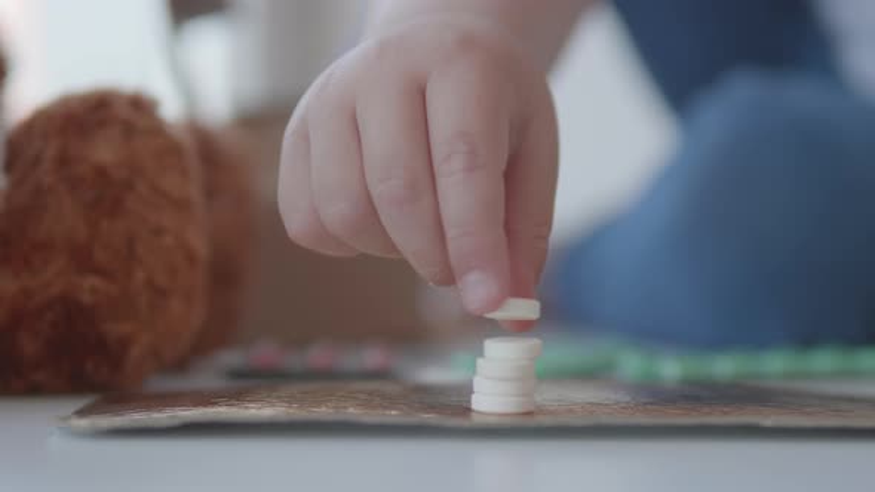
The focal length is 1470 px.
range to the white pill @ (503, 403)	11.1 in
